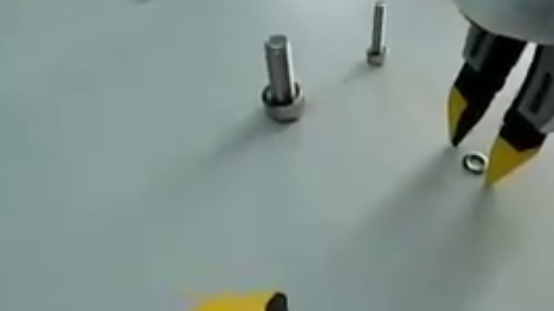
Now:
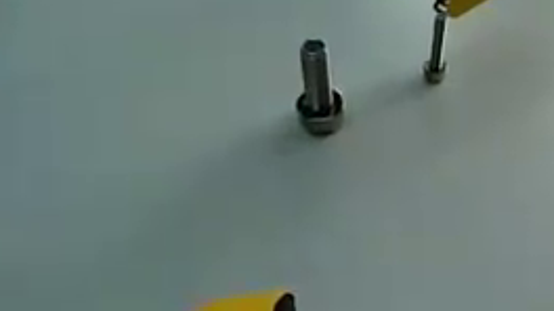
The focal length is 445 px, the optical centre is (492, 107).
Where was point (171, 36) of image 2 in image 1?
[121, 57]
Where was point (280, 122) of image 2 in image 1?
[245, 116]
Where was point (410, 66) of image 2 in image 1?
[352, 53]
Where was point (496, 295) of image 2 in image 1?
[471, 231]
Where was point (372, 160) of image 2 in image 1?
[338, 137]
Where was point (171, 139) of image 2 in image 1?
[145, 149]
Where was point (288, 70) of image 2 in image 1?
[242, 71]
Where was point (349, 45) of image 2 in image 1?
[293, 43]
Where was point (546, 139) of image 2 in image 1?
hidden
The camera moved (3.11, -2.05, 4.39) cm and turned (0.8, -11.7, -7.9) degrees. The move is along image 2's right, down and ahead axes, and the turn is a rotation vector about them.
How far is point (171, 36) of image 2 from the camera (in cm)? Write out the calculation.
Same point in image 1: (121, 57)
Lens distortion: too large to triangulate
Estimated depth ≈ 35.3 cm
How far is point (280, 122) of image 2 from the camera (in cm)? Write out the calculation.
Same point in image 1: (245, 116)
Lens distortion: too large to triangulate
Estimated depth ≈ 30.3 cm
